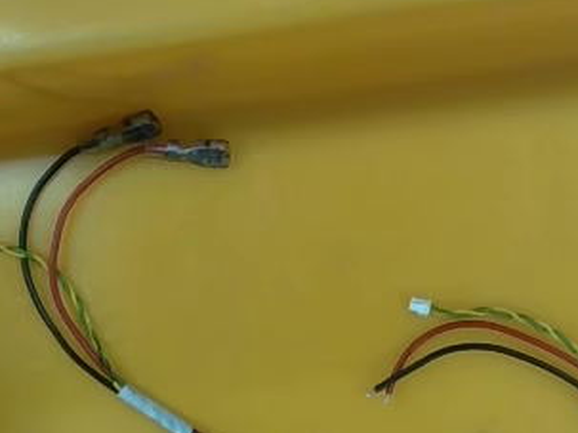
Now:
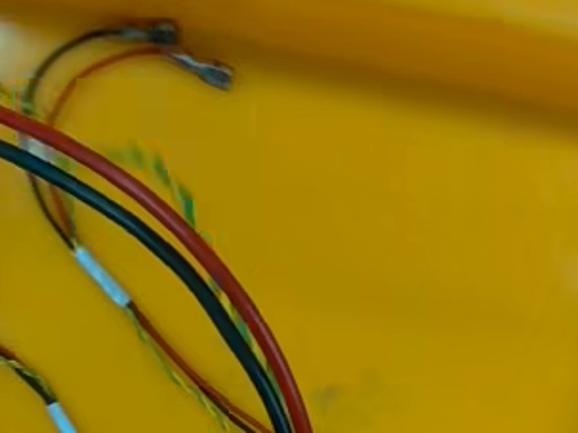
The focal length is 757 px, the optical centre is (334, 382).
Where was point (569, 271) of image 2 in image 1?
out of view
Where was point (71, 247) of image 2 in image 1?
[114, 389]
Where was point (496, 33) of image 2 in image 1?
[523, 5]
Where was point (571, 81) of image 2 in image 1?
out of view
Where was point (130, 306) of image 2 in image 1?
out of view
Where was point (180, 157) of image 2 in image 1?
[199, 258]
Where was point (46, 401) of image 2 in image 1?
out of view
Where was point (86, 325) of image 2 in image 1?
out of view
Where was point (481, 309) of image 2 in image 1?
out of view
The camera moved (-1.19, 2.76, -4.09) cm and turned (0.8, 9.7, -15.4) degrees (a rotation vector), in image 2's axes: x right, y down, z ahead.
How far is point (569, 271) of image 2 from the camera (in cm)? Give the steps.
Same point in image 1: out of view, so can't triangulate
Depth ≈ 25.8 cm
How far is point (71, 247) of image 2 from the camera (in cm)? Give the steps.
Same point in image 1: (114, 389)
Lens distortion: small
With the camera's turn undone = (114, 389) rotated by (-0.8, -9.7, 15.4) degrees = (-27, 320)
Shift in x = -27 - 71 = -98 px
Pixels from centre = -27 - 334 = -361 px
Depth = (focal length × move right - pixels from centre × move ahead) / shift = (757 × (-1.19) - (-361) × (-4.09)) / (-98) = (-900.83 - 1476.49) / (-98) = -2377.32 / (-98) = 24.3 cm
